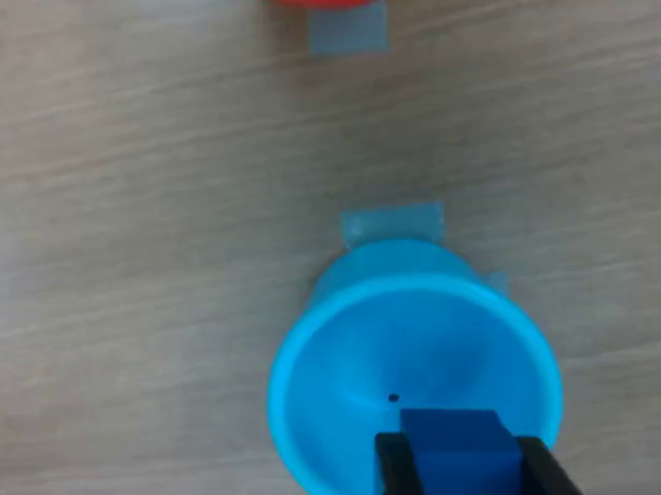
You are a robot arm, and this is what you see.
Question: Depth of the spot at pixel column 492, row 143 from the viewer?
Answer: The distance from the camera to the spot at pixel column 492, row 143 is 27.0 cm.

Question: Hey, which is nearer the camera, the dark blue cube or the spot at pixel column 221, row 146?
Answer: Comparing the dark blue cube and the spot at pixel column 221, row 146, the smaller distance from the camera belongs to the dark blue cube.

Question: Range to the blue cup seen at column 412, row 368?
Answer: The blue cup seen at column 412, row 368 appears at a camera distance of 29.7 cm.

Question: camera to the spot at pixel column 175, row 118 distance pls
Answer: Relative to the camera, the spot at pixel column 175, row 118 sits at a depth of 27.2 cm.

